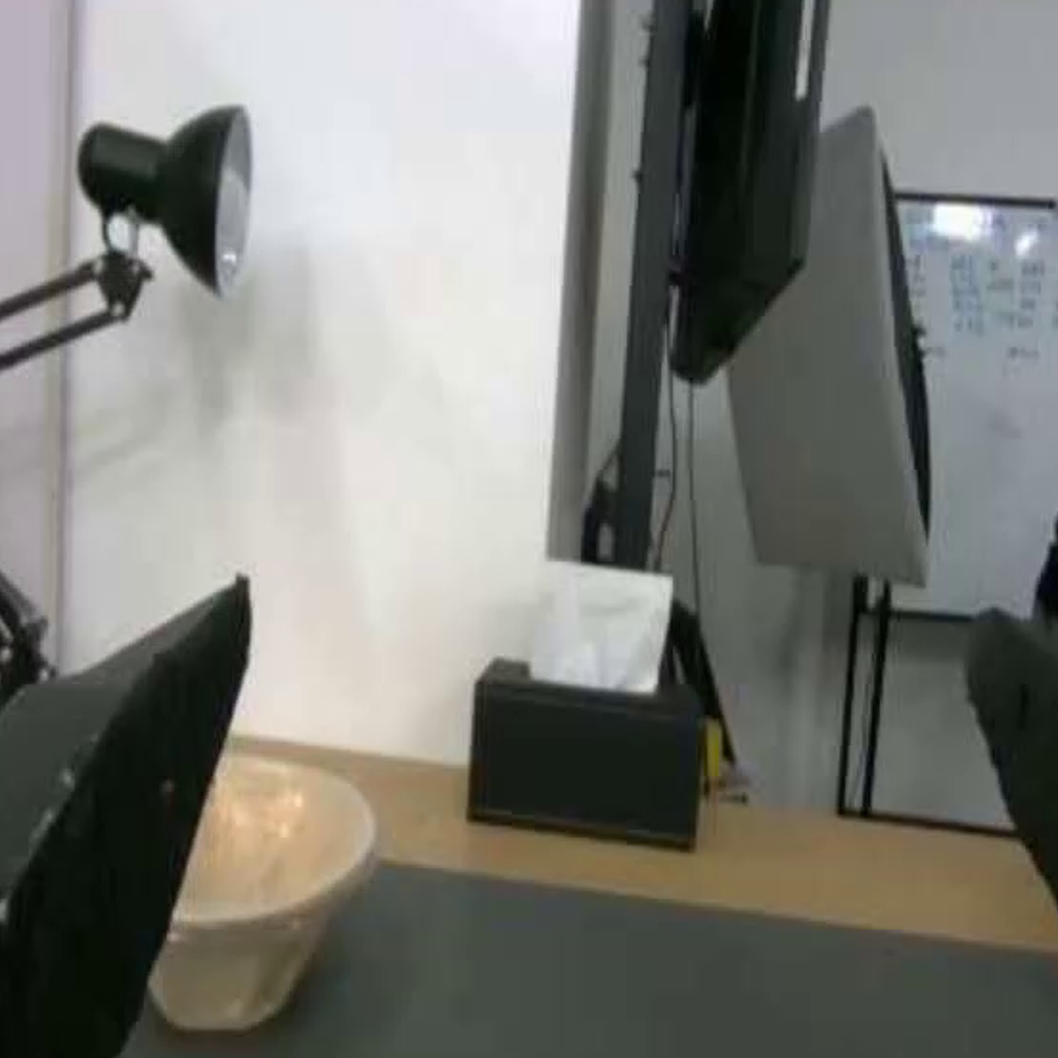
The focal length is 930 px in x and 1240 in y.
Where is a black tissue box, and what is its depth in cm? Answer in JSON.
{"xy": [570, 759], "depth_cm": 79.2}
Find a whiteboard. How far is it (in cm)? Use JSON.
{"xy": [1005, 276], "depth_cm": 260.0}
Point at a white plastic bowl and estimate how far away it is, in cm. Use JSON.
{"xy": [282, 846], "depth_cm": 58.4}
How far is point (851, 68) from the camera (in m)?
2.714
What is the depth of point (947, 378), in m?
2.647
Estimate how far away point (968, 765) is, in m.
2.867
